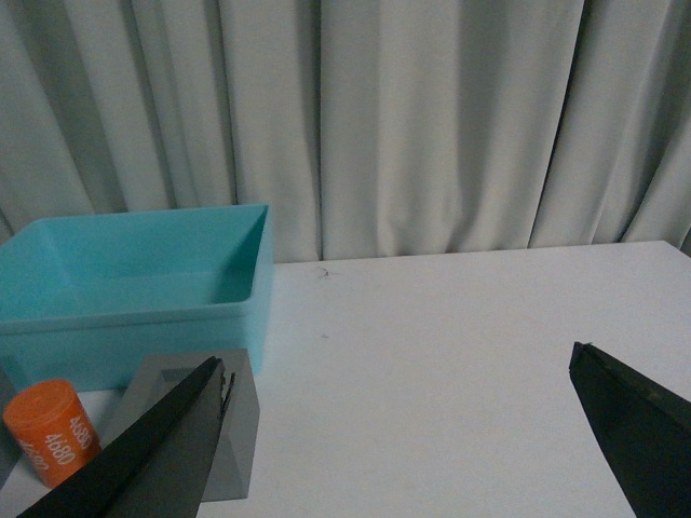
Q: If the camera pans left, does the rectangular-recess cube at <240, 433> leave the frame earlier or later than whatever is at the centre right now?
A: later
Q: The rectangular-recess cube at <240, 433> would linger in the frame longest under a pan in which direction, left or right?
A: left
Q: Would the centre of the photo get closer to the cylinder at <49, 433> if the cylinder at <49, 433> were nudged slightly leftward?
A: no
